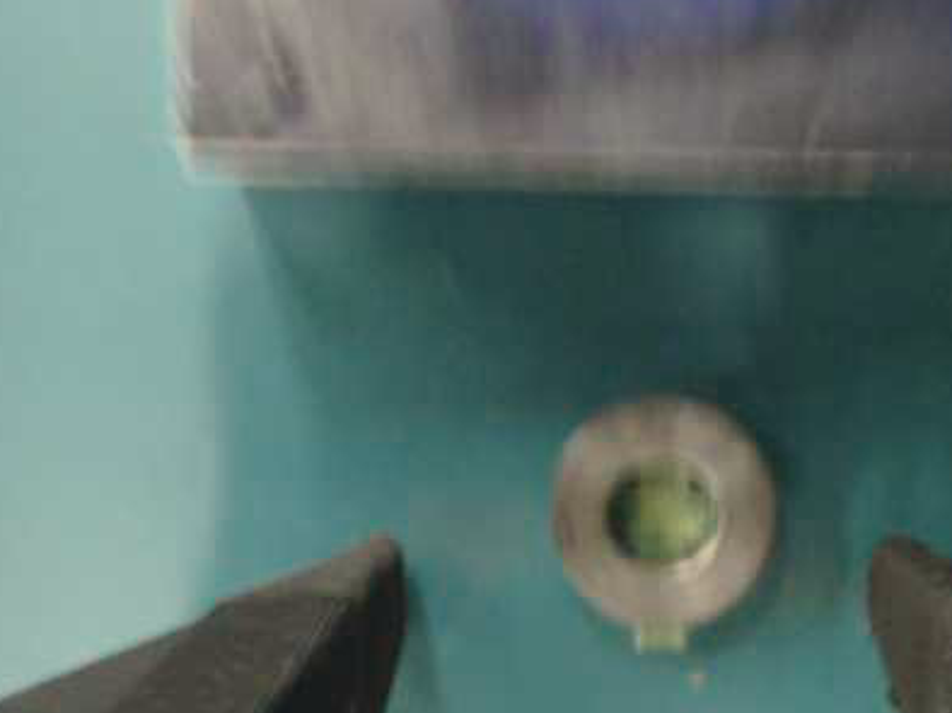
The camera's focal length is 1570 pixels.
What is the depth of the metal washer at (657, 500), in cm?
16.2
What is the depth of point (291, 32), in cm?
13.8
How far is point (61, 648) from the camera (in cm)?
17.1
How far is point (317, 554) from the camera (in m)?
0.17
